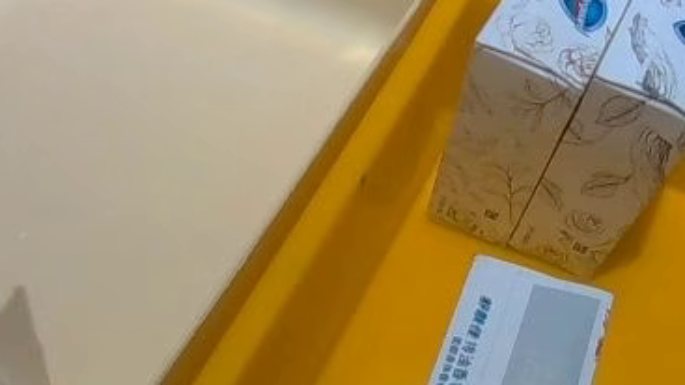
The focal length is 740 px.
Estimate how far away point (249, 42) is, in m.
0.350
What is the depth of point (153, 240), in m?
0.296
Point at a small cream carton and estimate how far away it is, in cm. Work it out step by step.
Position in the image: (643, 111)
Edges: (583, 99), (684, 150)
Apparent span = √((684 - 583)² + (150 - 99)²) = 113 px
Physical span ≈ 3.3 cm
Depth = focal length × physical span / apparent span = 740 × 3.3 / 113 = 21.6 cm
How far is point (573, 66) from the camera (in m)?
0.212
